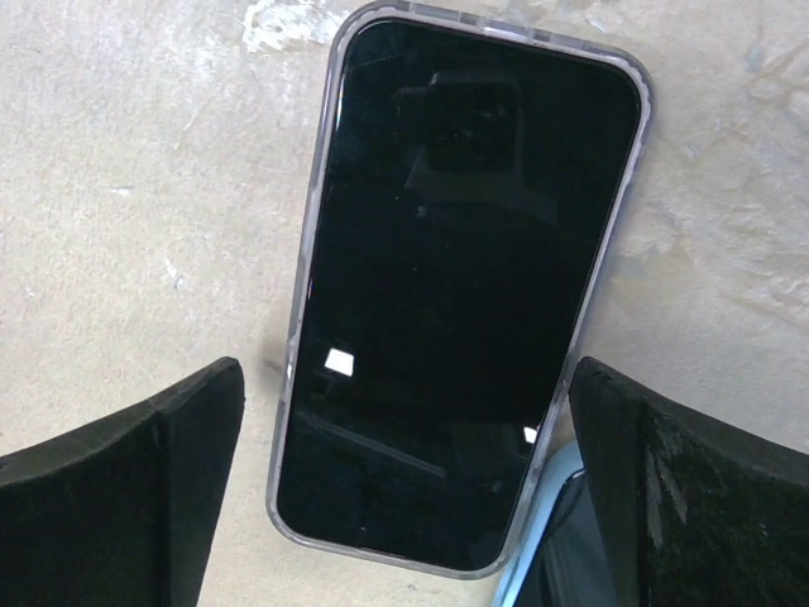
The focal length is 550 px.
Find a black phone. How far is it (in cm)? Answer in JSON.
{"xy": [486, 119], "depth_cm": 12.5}
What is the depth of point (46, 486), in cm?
6.9
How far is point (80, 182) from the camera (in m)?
0.147
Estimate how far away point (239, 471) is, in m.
0.175
